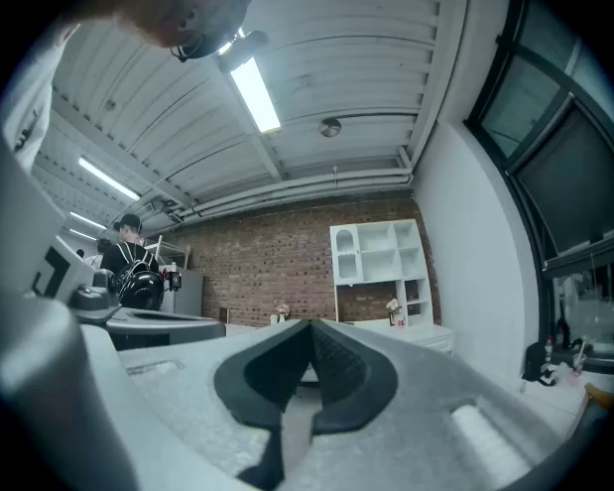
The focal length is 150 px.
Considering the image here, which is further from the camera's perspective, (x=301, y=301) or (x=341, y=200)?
(x=341, y=200)

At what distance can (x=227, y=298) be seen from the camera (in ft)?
6.73

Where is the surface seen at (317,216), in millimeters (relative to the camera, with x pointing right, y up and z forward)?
(159, 421, 2133)

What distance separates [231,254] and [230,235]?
346mm

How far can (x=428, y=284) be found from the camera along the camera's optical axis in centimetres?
127.9

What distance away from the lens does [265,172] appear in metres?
2.11

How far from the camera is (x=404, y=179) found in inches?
66.13

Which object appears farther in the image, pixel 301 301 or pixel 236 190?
pixel 236 190

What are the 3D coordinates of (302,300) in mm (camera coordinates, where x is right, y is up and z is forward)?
(-65, -697, 1834)

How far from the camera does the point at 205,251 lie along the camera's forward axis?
94.78 inches

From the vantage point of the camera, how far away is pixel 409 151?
1.57m

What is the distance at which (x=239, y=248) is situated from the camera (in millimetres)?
2260

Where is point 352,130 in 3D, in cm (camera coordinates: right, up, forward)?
(55.0, 140.2, 148.3)

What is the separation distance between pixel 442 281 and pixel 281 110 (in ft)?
8.84

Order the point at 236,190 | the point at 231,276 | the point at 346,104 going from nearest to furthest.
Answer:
1. the point at 346,104
2. the point at 231,276
3. the point at 236,190

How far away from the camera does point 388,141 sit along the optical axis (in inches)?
62.09

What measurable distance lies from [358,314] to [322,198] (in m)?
1.70

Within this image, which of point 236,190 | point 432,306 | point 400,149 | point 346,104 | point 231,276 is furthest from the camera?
point 236,190

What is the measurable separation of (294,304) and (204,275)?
5.467 feet

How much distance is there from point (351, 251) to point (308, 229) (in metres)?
0.77

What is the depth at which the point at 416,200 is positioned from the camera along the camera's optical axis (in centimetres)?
187.3

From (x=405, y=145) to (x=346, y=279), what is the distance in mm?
2005

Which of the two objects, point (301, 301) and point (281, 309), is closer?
point (281, 309)
